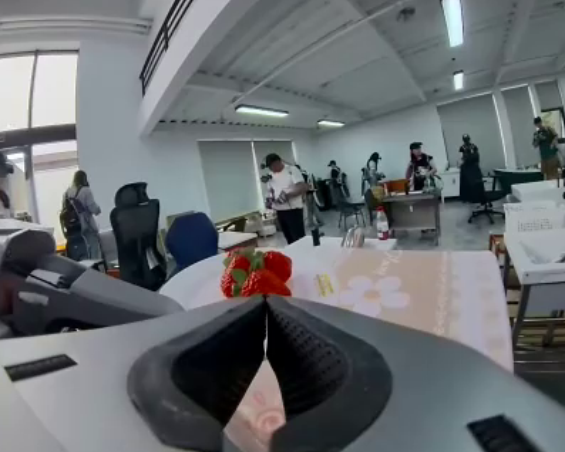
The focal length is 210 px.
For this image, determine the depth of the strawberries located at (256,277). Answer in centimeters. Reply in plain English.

The depth of the strawberries located at (256,277) is 15.9cm.

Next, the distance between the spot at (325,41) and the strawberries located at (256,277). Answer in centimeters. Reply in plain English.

The spot at (325,41) and the strawberries located at (256,277) are 272.0cm apart.

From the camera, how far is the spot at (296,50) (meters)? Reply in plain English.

From where the picture was taken, the spot at (296,50) is about 2.184m away.

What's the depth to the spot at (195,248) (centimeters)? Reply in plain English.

Along the camera's viewing axis, the spot at (195,248) is 165.5cm out.

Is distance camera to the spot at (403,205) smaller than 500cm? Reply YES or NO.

YES

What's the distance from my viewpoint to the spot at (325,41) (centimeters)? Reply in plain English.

The estimated depth of the spot at (325,41) from the camera is 184.7cm.

